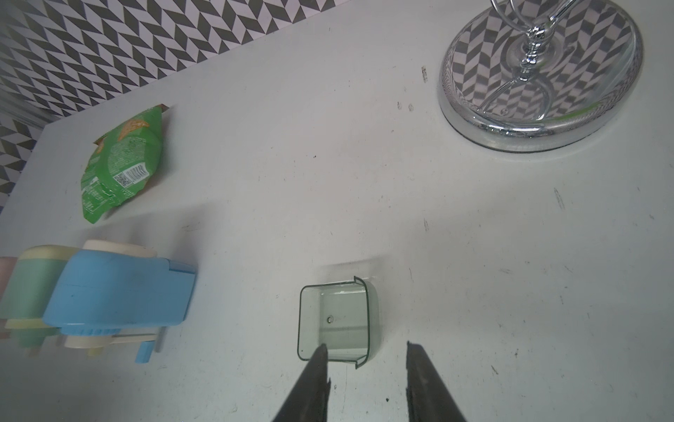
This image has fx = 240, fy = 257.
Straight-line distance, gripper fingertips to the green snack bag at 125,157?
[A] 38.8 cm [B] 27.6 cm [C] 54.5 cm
A
